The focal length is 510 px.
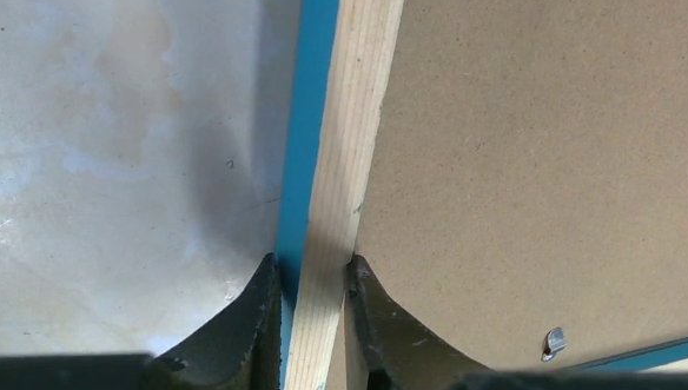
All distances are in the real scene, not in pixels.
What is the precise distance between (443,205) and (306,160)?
0.054 m

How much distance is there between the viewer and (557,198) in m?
0.173

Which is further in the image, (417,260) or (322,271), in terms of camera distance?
(417,260)

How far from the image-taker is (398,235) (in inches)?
6.11

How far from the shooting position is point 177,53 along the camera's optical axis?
0.359ft

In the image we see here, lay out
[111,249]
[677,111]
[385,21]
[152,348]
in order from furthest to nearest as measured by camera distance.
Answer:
[677,111], [152,348], [111,249], [385,21]

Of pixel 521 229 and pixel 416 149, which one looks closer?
pixel 416 149

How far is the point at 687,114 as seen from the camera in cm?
17.6

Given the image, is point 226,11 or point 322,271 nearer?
point 226,11

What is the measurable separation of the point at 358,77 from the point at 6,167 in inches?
3.13

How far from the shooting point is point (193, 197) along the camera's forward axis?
0.129 m

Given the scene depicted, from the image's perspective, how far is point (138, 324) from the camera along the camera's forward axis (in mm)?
144

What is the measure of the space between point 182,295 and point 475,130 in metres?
0.096

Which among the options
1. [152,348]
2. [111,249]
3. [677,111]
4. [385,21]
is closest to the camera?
[385,21]

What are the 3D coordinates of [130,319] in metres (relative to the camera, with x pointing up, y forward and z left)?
(-0.036, 0.142, 0.061)

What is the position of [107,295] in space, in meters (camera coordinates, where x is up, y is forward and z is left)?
(-0.027, 0.135, 0.064)

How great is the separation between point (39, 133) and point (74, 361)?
0.298 ft

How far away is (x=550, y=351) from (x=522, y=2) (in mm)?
159

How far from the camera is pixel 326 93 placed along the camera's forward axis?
0.108 meters

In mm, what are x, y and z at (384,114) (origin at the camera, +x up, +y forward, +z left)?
(20, 131, -10)

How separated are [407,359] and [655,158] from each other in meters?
0.150

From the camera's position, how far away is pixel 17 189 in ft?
0.363

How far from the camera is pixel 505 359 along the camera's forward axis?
0.218 metres
